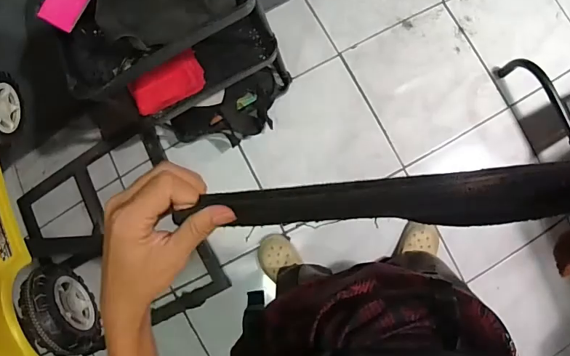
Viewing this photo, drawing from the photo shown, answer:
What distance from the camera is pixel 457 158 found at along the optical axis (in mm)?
1224

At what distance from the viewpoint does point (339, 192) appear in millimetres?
292

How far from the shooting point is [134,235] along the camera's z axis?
0.287 m

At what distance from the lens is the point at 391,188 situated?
28.6 centimetres

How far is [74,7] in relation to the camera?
26.74 inches

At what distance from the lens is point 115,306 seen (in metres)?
0.303

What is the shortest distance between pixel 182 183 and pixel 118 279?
0.085m

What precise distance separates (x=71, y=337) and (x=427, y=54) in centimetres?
117.9

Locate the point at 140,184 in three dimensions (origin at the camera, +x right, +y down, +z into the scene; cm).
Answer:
(-9.7, 0.5, 28.9)

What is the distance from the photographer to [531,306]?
3.666 ft

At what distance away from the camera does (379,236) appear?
4.015 feet

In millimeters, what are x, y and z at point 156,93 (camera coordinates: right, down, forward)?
(-285, -184, 950)

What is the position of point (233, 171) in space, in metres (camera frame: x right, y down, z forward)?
(-0.157, -0.018, 1.364)

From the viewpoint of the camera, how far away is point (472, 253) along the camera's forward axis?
1168 mm

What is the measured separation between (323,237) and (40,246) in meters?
0.965
